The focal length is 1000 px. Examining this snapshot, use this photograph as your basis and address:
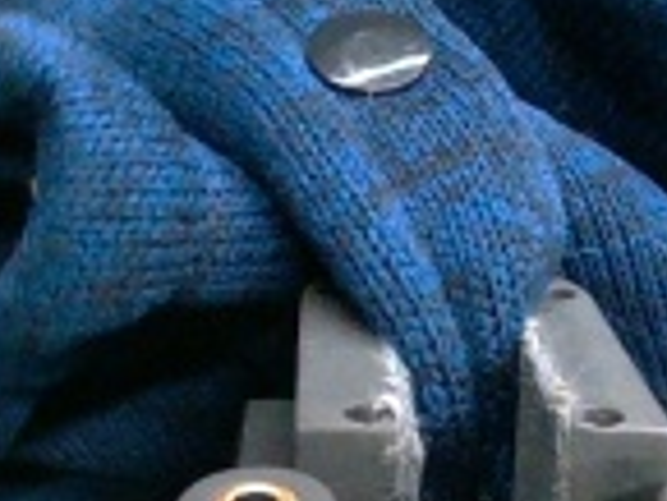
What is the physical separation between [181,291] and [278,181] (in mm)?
13

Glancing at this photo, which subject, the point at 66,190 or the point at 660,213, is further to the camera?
the point at 660,213

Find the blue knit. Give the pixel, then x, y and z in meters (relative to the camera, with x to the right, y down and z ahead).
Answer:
(296, 172), at (-0.003, -0.007, 0.092)

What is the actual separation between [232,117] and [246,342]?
0.083 feet

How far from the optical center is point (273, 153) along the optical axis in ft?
0.303

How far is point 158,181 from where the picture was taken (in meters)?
0.090

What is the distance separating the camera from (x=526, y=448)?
0.087 metres

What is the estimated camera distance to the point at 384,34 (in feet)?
0.326

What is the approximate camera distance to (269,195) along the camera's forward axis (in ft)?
0.309

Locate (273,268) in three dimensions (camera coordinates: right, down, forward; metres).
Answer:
(-0.006, 0.002, 0.095)

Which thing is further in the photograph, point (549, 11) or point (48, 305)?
point (549, 11)

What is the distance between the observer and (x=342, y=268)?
0.298 ft

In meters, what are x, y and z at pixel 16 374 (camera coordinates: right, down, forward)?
(-0.030, 0.012, 0.094)

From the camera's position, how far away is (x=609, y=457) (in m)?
0.077

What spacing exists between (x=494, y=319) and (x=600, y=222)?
2.5cm

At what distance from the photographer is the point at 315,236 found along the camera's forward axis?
9.2 cm

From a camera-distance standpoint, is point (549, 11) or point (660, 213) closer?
point (660, 213)
